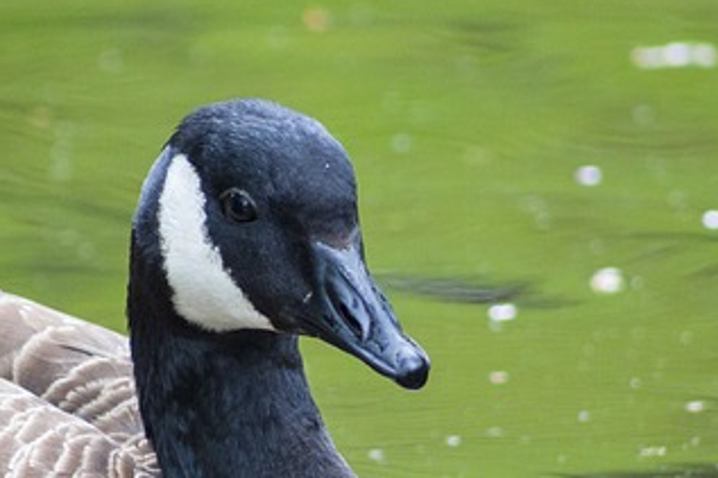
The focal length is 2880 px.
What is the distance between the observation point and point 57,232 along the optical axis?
13.7 meters

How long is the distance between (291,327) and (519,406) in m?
2.98

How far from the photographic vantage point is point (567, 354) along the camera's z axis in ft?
40.3

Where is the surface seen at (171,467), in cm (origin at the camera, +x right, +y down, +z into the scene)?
(-60, 73, 918)

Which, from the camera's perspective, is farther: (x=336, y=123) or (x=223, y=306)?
(x=336, y=123)

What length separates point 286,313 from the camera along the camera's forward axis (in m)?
8.85

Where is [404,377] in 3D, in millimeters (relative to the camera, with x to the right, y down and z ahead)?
(131, 401, 8341)

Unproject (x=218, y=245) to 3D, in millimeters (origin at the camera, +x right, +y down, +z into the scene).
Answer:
(-434, 21, 8894)

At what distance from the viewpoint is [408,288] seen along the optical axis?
1295 centimetres

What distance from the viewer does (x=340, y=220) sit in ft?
28.6

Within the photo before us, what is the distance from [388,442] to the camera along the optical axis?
37.3 ft

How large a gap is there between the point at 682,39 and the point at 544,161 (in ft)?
7.41

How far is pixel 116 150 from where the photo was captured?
14.9 m

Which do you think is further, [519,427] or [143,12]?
[143,12]

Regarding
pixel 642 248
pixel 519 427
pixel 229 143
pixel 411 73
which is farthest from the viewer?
pixel 411 73

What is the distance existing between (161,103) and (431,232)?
7.74ft

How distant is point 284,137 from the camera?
344 inches

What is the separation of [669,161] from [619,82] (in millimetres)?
1294

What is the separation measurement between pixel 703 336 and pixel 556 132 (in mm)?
2906

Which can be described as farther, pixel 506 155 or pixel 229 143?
pixel 506 155

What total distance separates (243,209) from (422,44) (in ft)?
26.3

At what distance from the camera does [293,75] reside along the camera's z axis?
15.9m

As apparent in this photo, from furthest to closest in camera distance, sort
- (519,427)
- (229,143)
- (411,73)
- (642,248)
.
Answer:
(411,73), (642,248), (519,427), (229,143)
